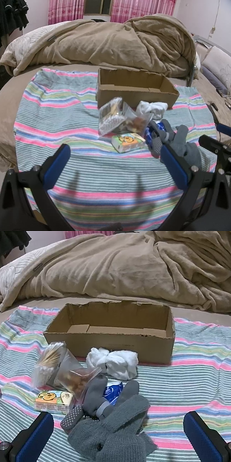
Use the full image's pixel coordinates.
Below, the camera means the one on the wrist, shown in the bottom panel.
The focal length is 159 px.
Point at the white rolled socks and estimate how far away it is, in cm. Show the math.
Position in the image: (113, 361)
Edge pixels: (85, 361), (136, 366)
Size in pixels = sqrt((136 - 85)^2 + (366 - 361)^2) = 51 px
Real size: about 9.1 cm
Depth = focal length * real size / size in pixels = 159 * 9.1 / 51 = 28.4 cm
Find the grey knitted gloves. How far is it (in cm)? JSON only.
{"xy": [118, 442], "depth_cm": 15.7}
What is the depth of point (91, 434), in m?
0.17
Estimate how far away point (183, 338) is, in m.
0.36
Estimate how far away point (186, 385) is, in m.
0.27
